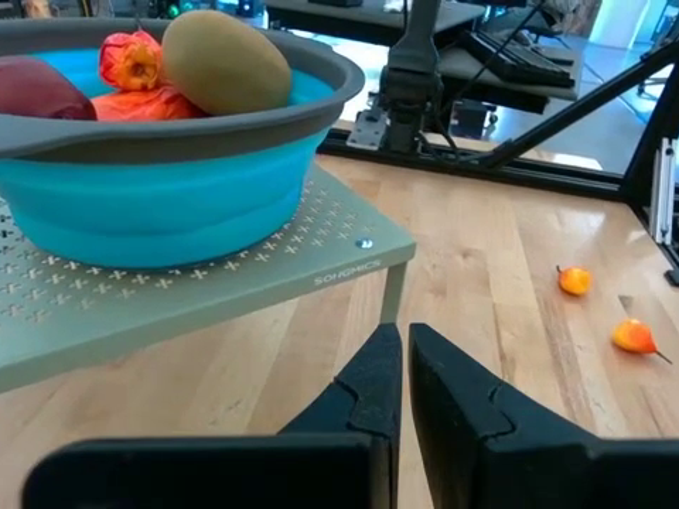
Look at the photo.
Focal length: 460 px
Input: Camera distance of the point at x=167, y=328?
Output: I'd say 0.191 m.
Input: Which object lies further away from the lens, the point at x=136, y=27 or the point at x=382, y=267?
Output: I'd go with the point at x=136, y=27.
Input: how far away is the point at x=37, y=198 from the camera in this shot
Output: Approximately 0.163 m.
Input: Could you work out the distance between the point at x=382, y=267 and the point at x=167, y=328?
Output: I get 0.113 m.
